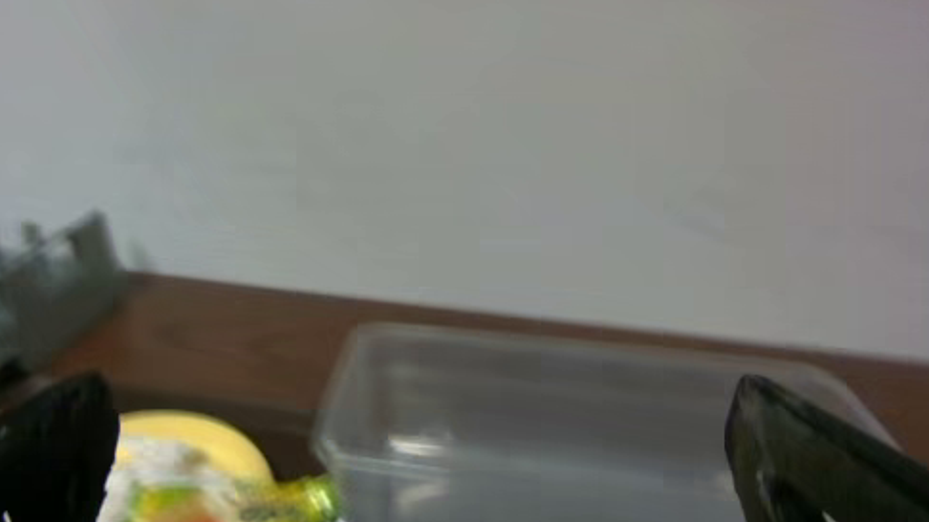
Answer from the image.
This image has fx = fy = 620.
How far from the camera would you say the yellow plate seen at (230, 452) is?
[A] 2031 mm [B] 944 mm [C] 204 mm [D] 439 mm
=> D
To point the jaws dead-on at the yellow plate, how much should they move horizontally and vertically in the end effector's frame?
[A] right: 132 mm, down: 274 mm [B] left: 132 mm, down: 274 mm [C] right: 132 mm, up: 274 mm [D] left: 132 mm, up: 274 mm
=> B
